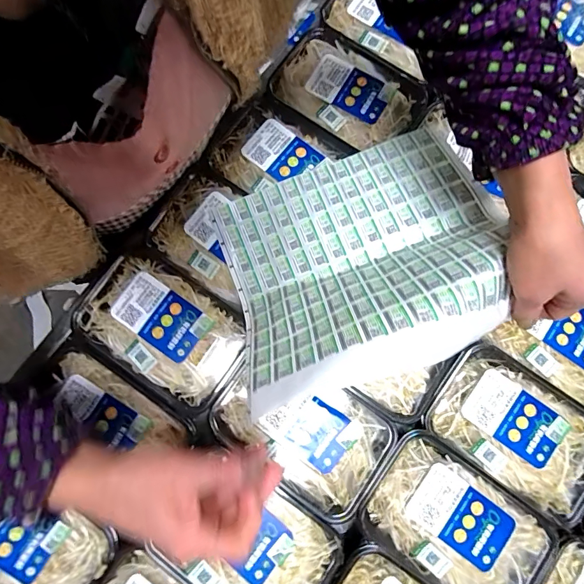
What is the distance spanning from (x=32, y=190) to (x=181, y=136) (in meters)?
0.10

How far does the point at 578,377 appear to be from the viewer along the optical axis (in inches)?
16.44

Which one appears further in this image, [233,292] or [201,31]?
[233,292]

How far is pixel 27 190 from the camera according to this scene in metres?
0.23

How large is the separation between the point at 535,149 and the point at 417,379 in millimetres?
252

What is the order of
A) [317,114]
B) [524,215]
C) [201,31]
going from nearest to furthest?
[201,31] < [524,215] < [317,114]

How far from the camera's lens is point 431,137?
430 millimetres

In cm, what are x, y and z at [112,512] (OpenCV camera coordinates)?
(-11.5, 14.1, 24.5)

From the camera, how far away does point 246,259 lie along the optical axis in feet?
1.41

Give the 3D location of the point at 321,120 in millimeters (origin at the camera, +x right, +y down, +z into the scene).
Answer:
(35, -210, 468)

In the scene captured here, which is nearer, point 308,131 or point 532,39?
point 532,39

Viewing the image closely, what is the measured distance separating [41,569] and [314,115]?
0.56 meters

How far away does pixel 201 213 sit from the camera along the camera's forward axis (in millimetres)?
437

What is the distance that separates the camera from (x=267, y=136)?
1.505 feet

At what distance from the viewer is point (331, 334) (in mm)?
320

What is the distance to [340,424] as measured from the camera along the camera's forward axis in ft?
1.32

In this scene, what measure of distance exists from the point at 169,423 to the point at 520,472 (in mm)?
370

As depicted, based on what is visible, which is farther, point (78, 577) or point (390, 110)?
point (390, 110)

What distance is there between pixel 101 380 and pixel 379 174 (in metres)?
0.38

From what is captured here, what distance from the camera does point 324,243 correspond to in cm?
41.1

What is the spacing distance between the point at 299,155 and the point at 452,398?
0.33 meters

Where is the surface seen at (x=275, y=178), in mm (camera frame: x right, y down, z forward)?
(-20, -133, 450)

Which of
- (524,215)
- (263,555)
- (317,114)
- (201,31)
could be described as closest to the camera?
(201,31)
